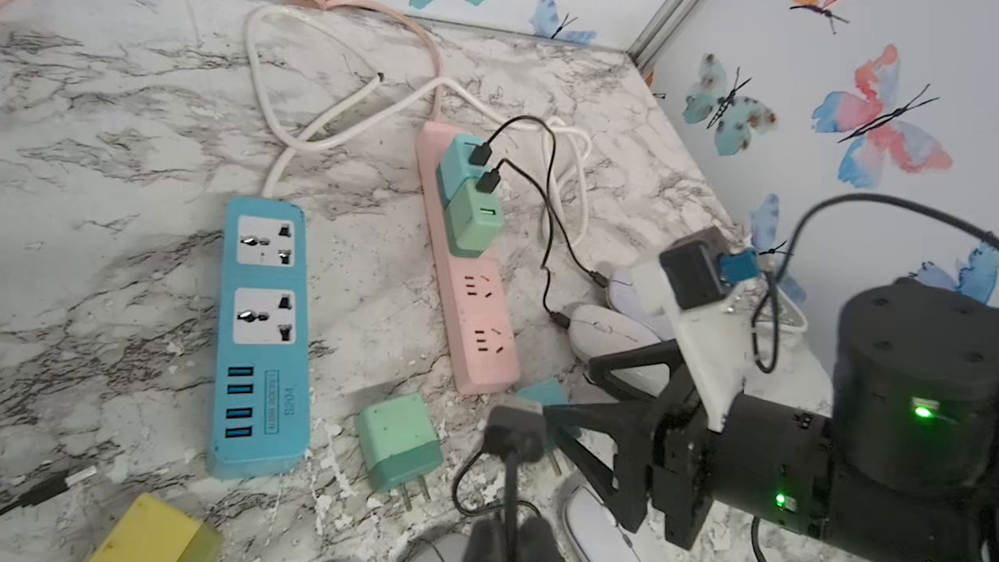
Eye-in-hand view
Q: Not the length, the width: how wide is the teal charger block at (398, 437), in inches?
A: 1.7 inches.
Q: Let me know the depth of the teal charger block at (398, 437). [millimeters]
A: 325 millimeters.
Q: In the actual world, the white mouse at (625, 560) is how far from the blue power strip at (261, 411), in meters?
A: 0.255 meters.
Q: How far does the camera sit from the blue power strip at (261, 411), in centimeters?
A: 29.3 centimeters.
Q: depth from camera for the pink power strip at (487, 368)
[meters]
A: 0.380 meters.
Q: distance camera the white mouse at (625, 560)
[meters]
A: 0.363 meters.
